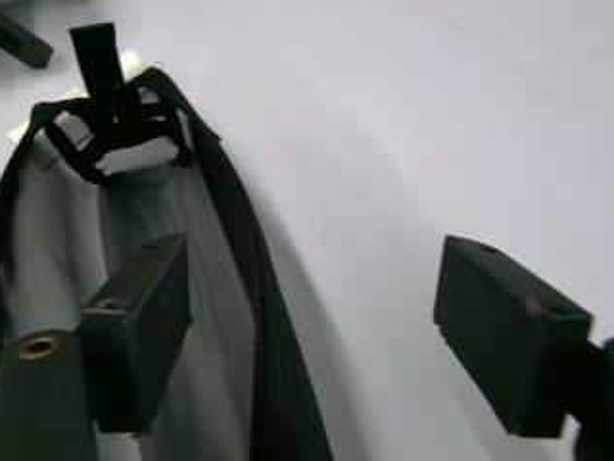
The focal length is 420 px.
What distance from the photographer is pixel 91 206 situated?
0.22 metres

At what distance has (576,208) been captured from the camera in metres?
0.22

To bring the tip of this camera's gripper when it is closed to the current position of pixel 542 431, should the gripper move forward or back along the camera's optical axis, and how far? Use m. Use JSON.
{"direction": "back", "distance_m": 0.038}

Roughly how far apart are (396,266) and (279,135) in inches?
4.04

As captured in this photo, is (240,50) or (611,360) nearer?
(611,360)

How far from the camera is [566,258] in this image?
20.4 cm

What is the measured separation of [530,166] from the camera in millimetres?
232

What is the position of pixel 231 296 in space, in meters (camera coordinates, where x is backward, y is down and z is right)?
(-0.191, 0.031, -0.035)

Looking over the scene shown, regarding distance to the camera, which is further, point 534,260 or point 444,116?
point 444,116

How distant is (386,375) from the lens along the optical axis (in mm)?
175

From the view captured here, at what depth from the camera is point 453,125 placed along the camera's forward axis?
247 millimetres

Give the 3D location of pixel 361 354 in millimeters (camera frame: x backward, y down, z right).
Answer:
(-180, 53, 23)

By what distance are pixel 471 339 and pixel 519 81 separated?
0.759ft

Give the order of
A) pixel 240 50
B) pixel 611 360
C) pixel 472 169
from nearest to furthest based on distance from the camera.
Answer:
pixel 611 360 < pixel 472 169 < pixel 240 50

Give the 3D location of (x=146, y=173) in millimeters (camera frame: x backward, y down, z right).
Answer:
(-227, -32, -90)

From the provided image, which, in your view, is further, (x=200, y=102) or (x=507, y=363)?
(x=200, y=102)

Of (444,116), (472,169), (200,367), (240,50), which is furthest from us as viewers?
(240,50)

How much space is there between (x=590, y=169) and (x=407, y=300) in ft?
0.41

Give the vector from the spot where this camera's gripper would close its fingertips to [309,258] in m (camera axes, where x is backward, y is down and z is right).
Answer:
(-0.091, 0.007, 0.002)

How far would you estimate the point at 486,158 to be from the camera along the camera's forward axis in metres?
0.23

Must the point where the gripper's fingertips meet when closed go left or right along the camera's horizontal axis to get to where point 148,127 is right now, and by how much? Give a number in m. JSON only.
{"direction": "left", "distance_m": 0.079}

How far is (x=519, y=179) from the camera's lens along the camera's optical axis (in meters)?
0.23

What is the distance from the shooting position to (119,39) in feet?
0.96

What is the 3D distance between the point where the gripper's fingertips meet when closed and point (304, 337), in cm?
8.1

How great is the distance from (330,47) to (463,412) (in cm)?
23.3

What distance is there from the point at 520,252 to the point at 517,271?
0.14 meters

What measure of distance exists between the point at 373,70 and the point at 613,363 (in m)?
0.24
